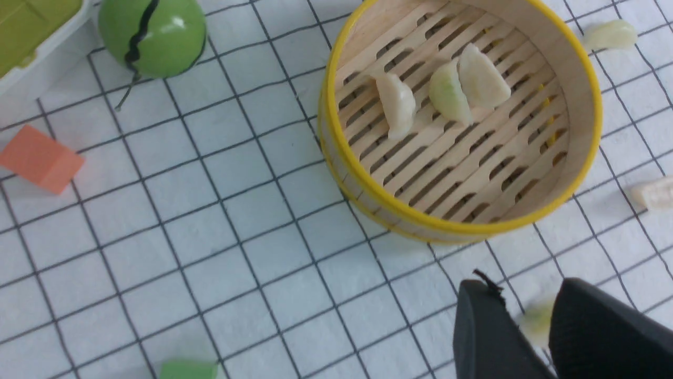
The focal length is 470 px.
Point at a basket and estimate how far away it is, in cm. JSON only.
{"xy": [454, 185], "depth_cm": 40.0}
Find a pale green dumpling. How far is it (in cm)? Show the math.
Position in the image: (447, 96)
Edge pixels: (440, 67), (454, 120)
Span in the image = √((454 - 440)² + (120 - 67)²) = 55 px
Physical span ≈ 4.6 cm
Depth = focal length × physical span / span in the image = 470 × 4.6 / 55 = 39.3 cm
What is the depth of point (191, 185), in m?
0.386
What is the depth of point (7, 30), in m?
0.304
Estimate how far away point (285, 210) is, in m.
0.394
